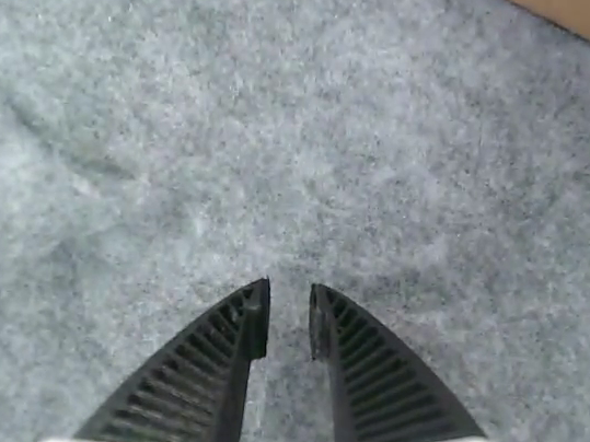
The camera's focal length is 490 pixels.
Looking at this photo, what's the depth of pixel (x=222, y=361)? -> about 10 cm
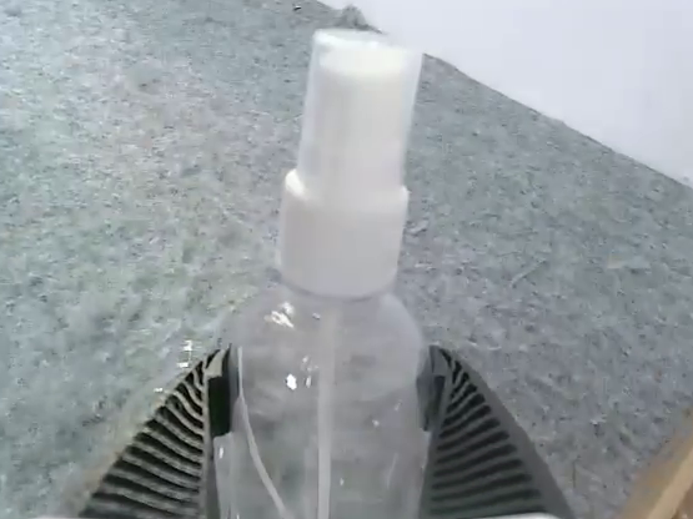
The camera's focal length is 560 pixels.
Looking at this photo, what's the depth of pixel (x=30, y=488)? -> about 21 cm
